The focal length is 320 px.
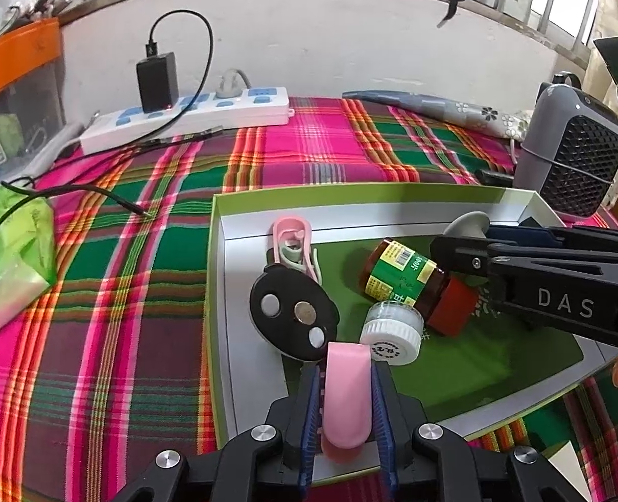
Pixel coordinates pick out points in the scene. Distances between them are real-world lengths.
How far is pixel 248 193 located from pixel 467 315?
131mm

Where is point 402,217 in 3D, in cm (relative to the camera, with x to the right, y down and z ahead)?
(6.3, -2.3, 20.5)

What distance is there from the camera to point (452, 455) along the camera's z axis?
0.058 metres

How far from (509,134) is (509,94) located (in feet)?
1.039

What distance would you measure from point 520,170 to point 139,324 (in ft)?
1.033

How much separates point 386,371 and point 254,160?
0.219 meters

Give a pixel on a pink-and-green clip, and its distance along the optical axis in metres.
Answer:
[292, 244], 0.168 metres

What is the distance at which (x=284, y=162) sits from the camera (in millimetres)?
265

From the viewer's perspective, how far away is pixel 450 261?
0.152m

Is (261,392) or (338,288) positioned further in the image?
(338,288)

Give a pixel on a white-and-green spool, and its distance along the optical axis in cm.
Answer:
(467, 224), 16.5 cm

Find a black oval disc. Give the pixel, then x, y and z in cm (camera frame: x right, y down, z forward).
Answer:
(292, 315), at (-0.7, 2.7, 13.1)

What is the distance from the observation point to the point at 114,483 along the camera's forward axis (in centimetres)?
9.0

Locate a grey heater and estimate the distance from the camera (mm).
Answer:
[572,158], 192 mm

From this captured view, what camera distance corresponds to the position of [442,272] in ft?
0.457

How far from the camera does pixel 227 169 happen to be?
0.251 meters

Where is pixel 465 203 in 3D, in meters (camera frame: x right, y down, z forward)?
(0.110, -0.037, 0.204)

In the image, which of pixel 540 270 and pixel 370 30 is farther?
pixel 370 30

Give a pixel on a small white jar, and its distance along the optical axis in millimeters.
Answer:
(390, 335), 121 millimeters

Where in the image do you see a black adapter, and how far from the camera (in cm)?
(158, 82), 28.7 cm

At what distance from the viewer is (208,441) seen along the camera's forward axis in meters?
0.110

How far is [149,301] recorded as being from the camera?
0.522ft
